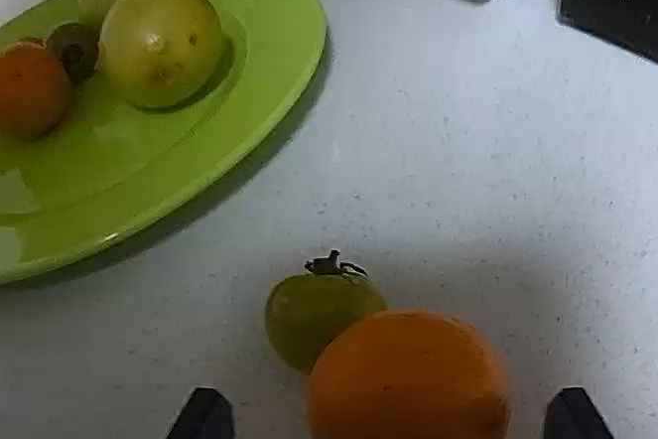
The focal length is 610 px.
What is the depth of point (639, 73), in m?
0.23
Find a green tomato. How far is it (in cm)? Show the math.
Position in the image: (317, 320)
Edge pixels: (272, 345), (363, 269)
Apparent span = sqrt((363 - 272)**2 + (345 - 269)**2) = 119 px
Real span ~ 2.9 cm
Depth = focal length * real span / apparent span = 610 * 2.9 / 119 = 14.9 cm
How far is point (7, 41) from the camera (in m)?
0.28
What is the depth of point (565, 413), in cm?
9.9
